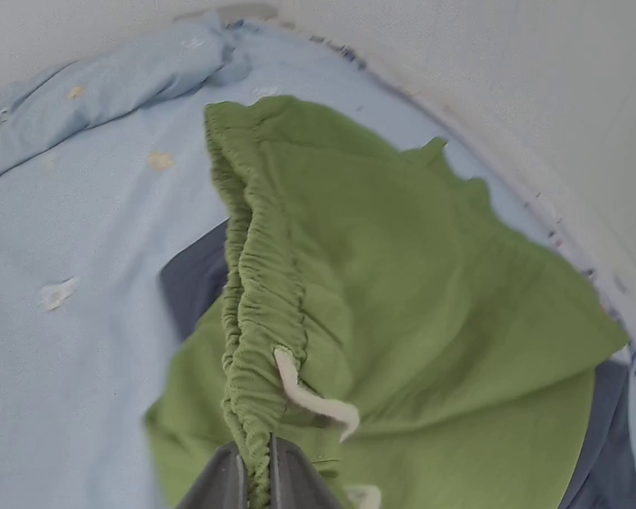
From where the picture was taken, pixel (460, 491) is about 12.8 cm away.
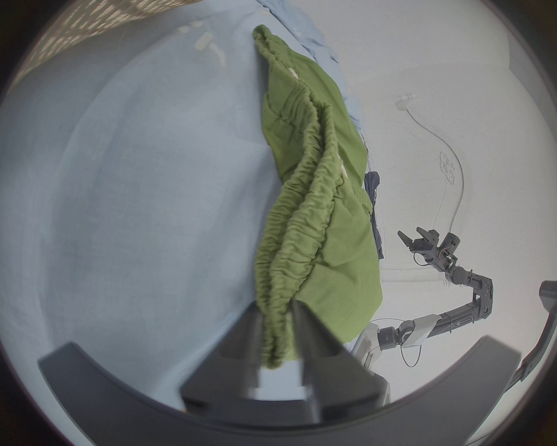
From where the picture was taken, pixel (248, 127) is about 9.9 cm away.
